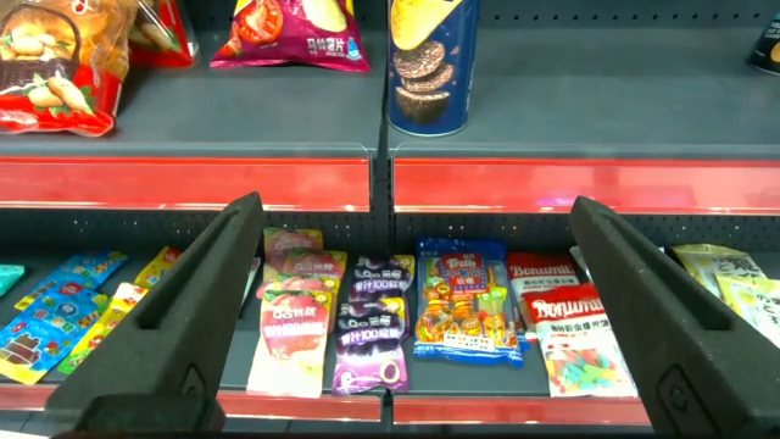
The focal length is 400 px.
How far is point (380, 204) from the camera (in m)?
0.319
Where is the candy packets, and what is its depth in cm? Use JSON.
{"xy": [463, 299], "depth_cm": 65.1}
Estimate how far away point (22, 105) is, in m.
0.319
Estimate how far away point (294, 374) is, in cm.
58.1
